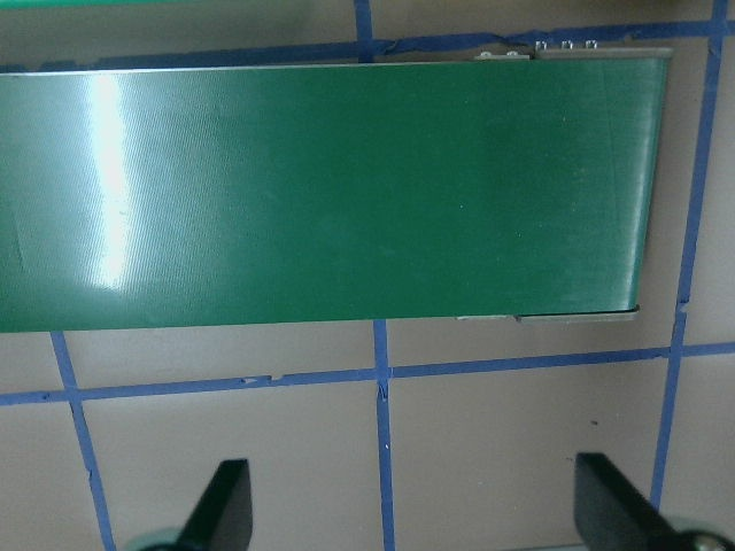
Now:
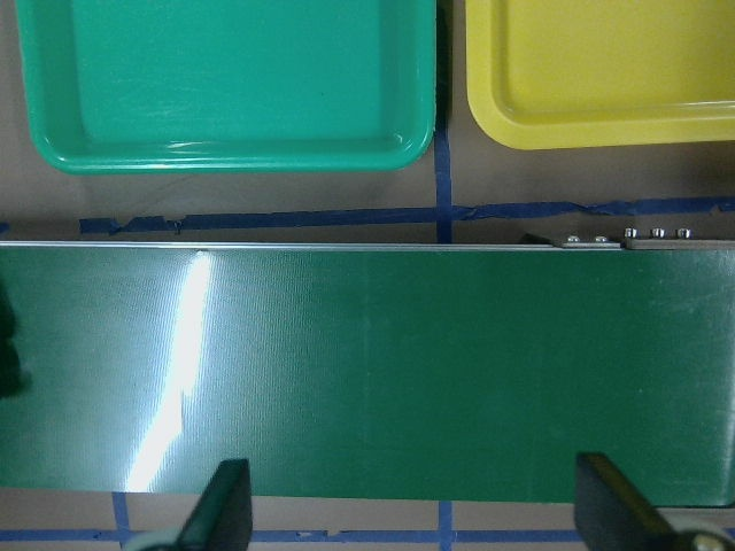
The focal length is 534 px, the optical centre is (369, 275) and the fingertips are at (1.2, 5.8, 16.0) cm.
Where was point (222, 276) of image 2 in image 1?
[124, 102]
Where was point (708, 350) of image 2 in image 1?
[608, 159]
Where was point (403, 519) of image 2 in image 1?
[342, 359]
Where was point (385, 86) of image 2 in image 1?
out of view
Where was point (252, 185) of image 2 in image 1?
[167, 22]
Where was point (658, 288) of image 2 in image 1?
[565, 98]
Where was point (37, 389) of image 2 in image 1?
out of view
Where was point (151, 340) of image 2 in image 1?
[70, 174]
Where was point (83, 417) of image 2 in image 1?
[9, 261]
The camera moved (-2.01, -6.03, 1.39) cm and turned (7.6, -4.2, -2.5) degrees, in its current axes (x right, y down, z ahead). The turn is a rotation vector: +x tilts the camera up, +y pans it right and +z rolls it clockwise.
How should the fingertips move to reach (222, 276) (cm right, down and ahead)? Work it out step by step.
In image 1: (124, 102)
Lens distortion: small
Corrected for the turn = (124, 102) rotated by (-7.6, 4.2, 2.5) degrees = (183, 172)
Shift in y = 172 - 276 = -104 px
Pixels from centre = 172 - 275 = -103 px
Depth = (focal length * move down - pixels from centre * move ahead) / shift = (534 * (-6.03) - (-103) * 1.39) / (-104) = (-3220.02 - (-143.17)) / (-104) = -3076.85 / (-104) = 29.6 cm
Right of the camera = (x - centre x) * depth / focal length = (222 - 369) * 29.6 / 534 = -8.1 cm
Down from the camera = (y - centre y) * depth / focal length = (276 - 275) * 29.6 / 534 = 0.1 cm
From the fingertips = (right, down, depth) - fingertips = (-8.1, 0.1, 29.6) - (1.2, 5.8, 16.0) = (-9.3, -5.7, 13.6) cm
Would the fingertips close on that exact spot? no
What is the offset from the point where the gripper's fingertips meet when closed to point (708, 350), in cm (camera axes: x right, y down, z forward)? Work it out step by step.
In image 1: (608, 159)
Lens distortion: small
Corrected for the turn = (608, 159) rotated by (-7.6, 4.2, 2.5) degrees = (655, 240)
Shift in y = 240 - 350 = -110 px
Pixels from centre = 240 - 275 = -35 px
Depth = (focal length * move down - pixels from centre * move ahead) / shift = (534 * (-6.03) - (-35) * 1.39) / (-110) = (-3220.02 - (-48.65)) / (-110) = -3171.37 / (-110) = 28.8 cm
Right of the camera = (x - centre x) * depth / focal length = (708 - 369) * 28.8 / 534 = 18.3 cm
Down from the camera = (y - centre y) * depth / focal length = (350 - 275) * 28.8 / 534 = 4.0 cm
From the fingertips = (right, down, depth) - fingertips = (18.3, 4.0, 28.8) - (1.2, 5.8, 16.0) = (17.1, -1.8, 12.8) cm
Would the fingertips close on that exact spot? no
